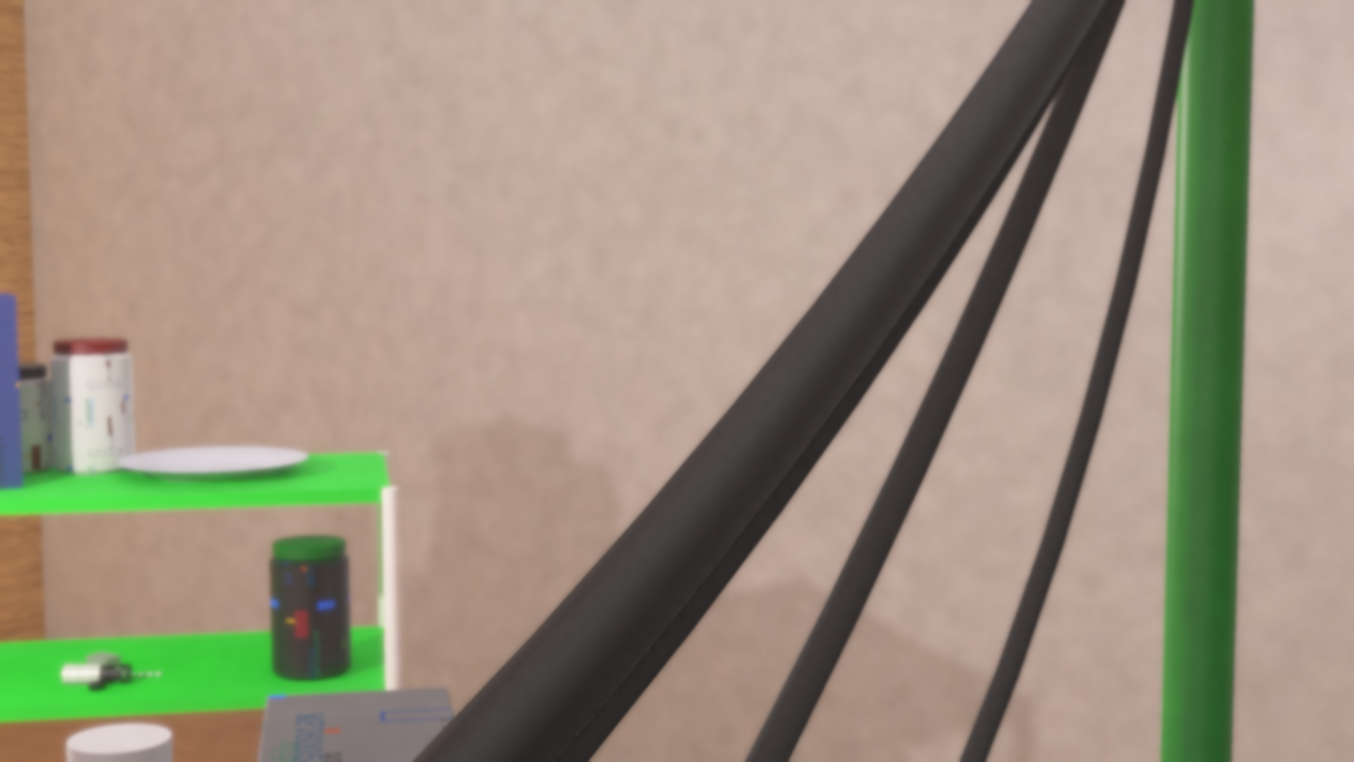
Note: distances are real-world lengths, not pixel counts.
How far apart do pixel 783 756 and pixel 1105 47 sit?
166 mm

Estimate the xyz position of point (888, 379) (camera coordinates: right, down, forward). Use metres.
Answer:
(0.394, -0.003, 3.274)

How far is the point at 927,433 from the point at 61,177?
15.187ft

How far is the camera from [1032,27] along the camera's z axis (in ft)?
1.036

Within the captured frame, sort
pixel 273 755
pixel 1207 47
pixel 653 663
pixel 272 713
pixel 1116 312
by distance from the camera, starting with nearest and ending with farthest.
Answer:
pixel 653 663
pixel 1116 312
pixel 1207 47
pixel 273 755
pixel 272 713

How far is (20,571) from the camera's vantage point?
4.690 metres

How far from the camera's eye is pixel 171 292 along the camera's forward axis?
4.373m

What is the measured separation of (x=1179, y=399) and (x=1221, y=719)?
7.8 centimetres

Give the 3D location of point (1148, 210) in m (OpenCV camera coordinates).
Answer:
(0.100, -0.036, 0.372)

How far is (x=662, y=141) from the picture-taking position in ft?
11.533

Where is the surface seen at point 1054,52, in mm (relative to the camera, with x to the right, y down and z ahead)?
(67, -59, 314)

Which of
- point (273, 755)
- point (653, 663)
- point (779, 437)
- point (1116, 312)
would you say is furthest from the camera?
point (273, 755)

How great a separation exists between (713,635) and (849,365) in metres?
3.328

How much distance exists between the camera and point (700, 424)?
3517 millimetres

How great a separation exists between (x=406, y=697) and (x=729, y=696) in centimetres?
302.1

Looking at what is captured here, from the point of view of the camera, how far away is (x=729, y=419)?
0.239 metres

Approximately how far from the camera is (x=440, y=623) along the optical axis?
3953mm

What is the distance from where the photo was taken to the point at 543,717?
19.7cm

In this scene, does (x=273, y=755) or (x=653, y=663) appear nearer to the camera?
(x=653, y=663)

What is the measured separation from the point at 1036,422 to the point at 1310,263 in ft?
1.791

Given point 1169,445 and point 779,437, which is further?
point 1169,445

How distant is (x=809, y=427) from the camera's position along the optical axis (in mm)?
244

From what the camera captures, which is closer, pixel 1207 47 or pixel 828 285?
pixel 828 285
